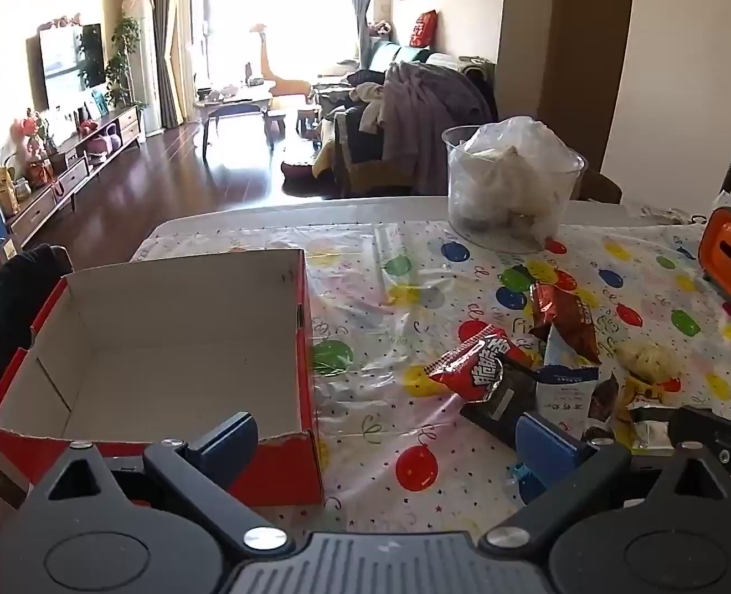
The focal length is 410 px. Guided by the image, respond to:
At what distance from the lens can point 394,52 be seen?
3.341m

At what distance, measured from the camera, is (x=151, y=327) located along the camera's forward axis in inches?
16.55

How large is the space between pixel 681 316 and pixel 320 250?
547 millimetres

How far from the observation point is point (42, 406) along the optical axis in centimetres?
29.8

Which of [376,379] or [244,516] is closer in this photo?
[244,516]

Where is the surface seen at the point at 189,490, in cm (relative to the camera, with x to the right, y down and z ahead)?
(-3.6, 3.8, 7.1)

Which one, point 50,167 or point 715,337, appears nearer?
point 715,337

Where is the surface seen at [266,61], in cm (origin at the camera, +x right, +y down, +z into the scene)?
(-111.0, -259.4, 396.0)

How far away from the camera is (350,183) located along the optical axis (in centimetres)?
212.0

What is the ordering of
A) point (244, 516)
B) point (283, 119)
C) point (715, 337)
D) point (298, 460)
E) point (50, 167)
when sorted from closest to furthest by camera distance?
1. point (244, 516)
2. point (298, 460)
3. point (715, 337)
4. point (50, 167)
5. point (283, 119)

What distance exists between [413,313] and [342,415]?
168mm

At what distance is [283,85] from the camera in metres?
4.065

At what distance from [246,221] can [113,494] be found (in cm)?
64.8

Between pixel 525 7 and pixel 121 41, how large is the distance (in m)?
3.757

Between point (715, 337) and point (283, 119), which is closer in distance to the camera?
point (715, 337)

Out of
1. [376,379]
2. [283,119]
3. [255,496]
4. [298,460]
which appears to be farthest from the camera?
[283,119]

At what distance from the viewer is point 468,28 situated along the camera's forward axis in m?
2.160

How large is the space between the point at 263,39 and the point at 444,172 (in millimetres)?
3259

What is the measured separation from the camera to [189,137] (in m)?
3.923

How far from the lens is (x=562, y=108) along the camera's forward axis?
6.845ft

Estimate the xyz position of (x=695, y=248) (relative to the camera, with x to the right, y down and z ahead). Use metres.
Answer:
(0.662, -0.109, 0.637)

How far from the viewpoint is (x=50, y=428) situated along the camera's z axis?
303 millimetres

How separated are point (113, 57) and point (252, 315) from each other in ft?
14.508
